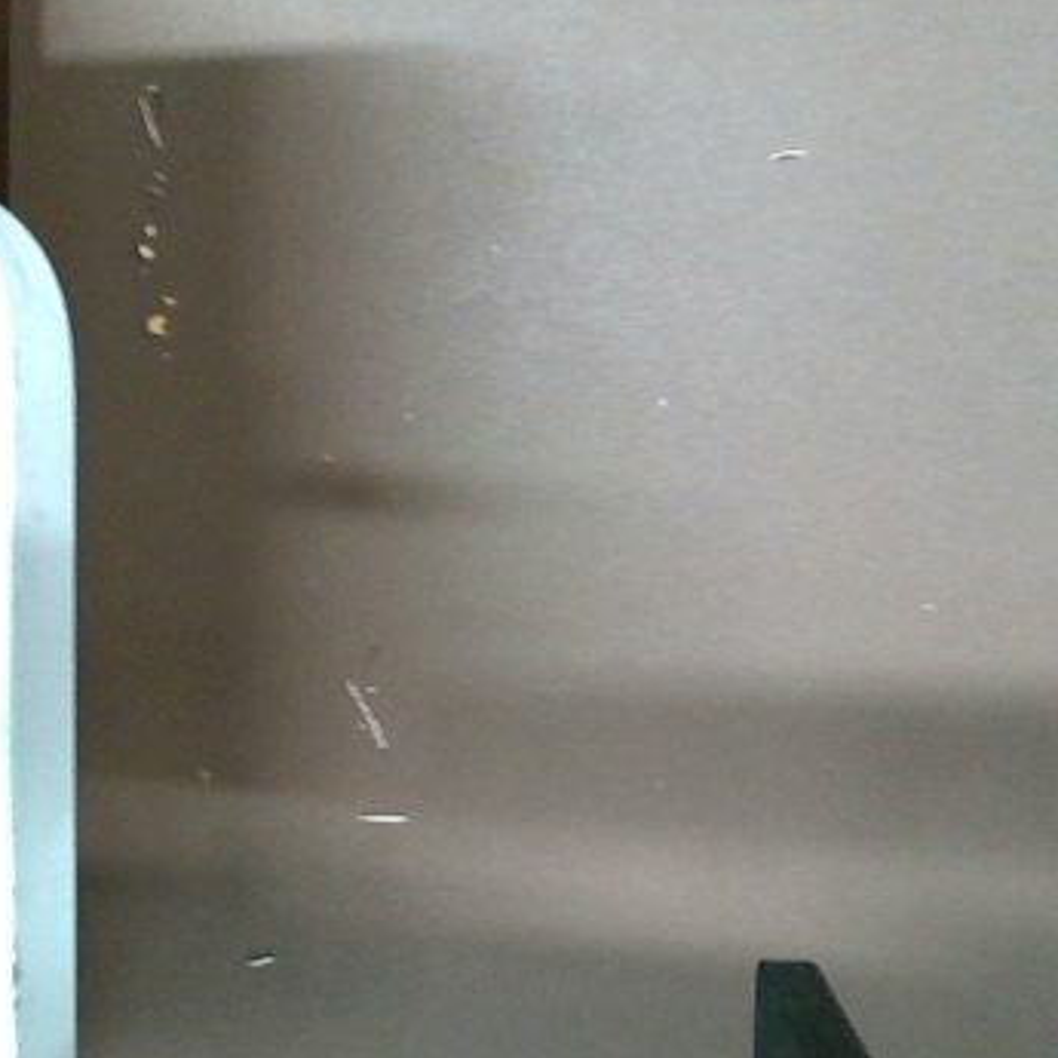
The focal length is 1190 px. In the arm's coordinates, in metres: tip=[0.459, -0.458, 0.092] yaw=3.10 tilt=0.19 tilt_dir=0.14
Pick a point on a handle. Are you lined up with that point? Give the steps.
Handle: at (10, 713)
Spot straight below the gripper: (520, 765)
Offset right in the image ≈ -0.024 m
Offset up in the image ≈ 0.052 m
Image right, in the arm's axes = (cos(yaw), sin(yaw)) = (cos(3.10), sin(3.10)) = (-0.999, 0.042)
Image up, in the arm's axes = (-sin(yaw), cos(yaw)) = (-0.042, -0.999)
Move = offset right · image right + offset up · image up = -0.024 · (-0.999, 0.042) + 0.052 · (-0.042, -0.999) = (0.022, -0.053) m
Target = tip + move = (0.459, -0.458) + (0.022, -0.053) = (0.481, -0.511) m
Length of the move = √(0.022² + (-0.053)²) = 0.057 m
Lined up (within 0.02 m)? 0.057 ≥ 0.02, so no
